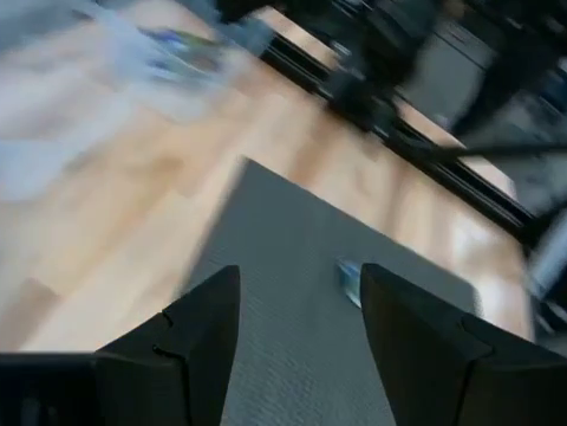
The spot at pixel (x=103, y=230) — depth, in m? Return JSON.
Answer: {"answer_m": 0.327}
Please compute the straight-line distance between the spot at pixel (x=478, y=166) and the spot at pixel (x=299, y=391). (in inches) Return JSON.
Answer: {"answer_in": 23.7}
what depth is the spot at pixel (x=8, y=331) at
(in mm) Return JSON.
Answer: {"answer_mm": 253}
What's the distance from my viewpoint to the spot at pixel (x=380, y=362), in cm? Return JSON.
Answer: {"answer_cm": 9.2}
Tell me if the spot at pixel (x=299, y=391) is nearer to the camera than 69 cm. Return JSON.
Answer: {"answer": true}
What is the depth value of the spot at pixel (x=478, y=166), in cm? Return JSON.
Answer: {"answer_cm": 74.5}
